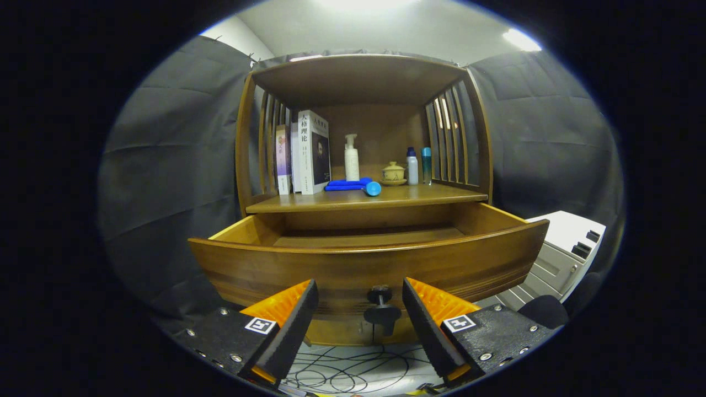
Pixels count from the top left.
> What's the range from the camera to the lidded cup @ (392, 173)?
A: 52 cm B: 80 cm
A
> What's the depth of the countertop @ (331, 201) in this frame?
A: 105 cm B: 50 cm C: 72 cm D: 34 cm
D
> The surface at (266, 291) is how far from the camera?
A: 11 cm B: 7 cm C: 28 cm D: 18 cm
D
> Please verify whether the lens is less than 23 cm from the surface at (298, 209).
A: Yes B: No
B
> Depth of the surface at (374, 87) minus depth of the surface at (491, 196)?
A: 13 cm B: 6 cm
A
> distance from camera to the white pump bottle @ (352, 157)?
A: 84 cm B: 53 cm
B
